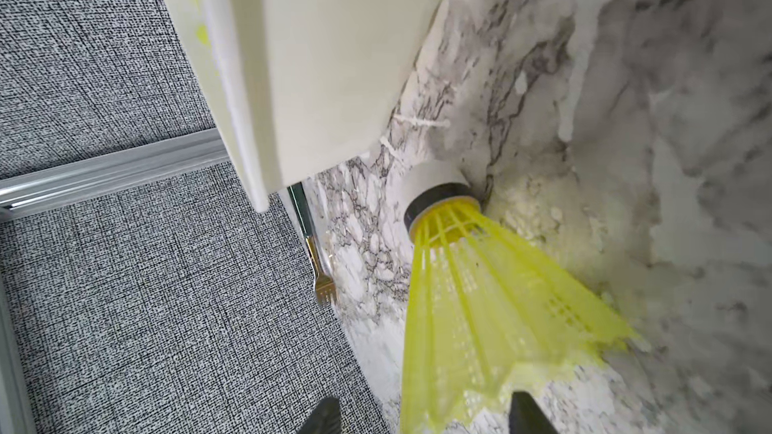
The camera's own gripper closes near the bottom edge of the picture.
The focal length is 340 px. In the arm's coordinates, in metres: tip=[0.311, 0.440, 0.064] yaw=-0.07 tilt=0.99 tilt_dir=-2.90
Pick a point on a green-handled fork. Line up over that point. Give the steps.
Green-handled fork: pixel (323, 284)
Where the gripper would land: (548, 323)
Error right in the image ≈ -0.265 m
Error up in the image ≈ -0.233 m (measured in the arm's xy plane; from this camera angle, the point appears above the landing spot)
Image right, in the arm's axes = (cos(yaw), sin(yaw)) = (cos(-0.07), sin(-0.07)) = (0.998, -0.070)
Image up, in the arm's axes = (-sin(yaw), cos(yaw)) = (0.070, 0.998)
Move = error right × image right + error up × image up = -0.265 × (0.998, -0.070) + (-0.233) × (0.070, 0.998) = (-0.281, -0.214) m
Goal = tip + move = (0.311, 0.440) + (-0.281, -0.214) = (0.030, 0.226) m
Distance to move = √((-0.281)² + (-0.214)²) = 0.353 m
Lined up before the move (within 0.02 m)? 0.353 ≥ 0.02, so no
